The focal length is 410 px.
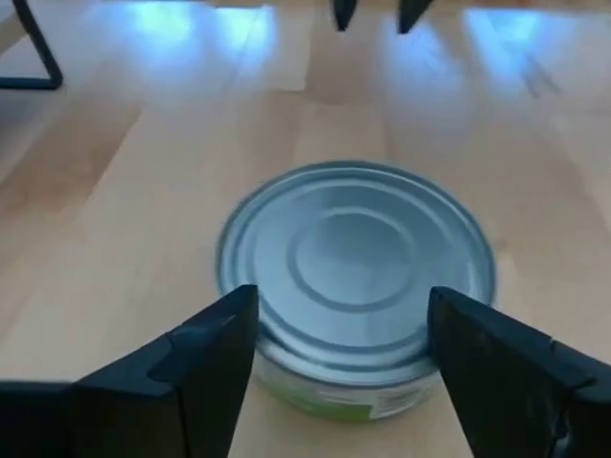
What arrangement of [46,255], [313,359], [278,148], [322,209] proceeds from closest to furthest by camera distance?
[313,359] → [322,209] → [46,255] → [278,148]

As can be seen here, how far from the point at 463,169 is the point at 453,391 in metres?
0.133

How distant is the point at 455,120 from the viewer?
0.226m

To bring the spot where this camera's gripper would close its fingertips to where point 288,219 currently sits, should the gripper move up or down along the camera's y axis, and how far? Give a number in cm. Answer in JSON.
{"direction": "up", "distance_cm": 2.4}

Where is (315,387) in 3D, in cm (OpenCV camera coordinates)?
(0.3, 4.1, 10.6)

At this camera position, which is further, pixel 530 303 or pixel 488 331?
pixel 530 303

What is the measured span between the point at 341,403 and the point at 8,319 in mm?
122

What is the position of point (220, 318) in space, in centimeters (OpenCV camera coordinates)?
(-1.7, 1.8, 8.1)

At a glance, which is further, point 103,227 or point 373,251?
point 103,227

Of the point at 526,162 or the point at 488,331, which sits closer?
the point at 488,331

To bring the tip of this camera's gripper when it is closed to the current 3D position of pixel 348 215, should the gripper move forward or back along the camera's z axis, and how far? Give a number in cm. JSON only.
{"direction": "forward", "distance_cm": 2.4}

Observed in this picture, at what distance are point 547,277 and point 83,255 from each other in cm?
18.3

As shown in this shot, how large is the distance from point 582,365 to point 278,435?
0.086 m

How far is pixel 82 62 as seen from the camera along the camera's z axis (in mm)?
272

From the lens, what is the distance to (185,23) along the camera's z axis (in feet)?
1.030

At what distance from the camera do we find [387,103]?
23.7cm

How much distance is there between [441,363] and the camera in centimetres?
9.7

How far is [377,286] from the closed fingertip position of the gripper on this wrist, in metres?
0.014

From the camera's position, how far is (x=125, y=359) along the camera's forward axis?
65 mm

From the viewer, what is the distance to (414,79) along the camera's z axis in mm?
256

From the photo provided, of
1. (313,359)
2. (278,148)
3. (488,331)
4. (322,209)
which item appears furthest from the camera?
(278,148)

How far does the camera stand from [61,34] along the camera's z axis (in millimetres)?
299

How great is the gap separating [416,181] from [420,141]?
3.19 inches

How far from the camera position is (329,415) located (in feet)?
0.394

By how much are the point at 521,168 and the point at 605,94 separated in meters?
0.099

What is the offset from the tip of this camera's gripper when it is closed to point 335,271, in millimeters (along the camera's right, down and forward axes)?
(-2, -8, 13)

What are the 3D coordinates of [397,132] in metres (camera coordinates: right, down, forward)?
(0.049, -0.051, 0.218)
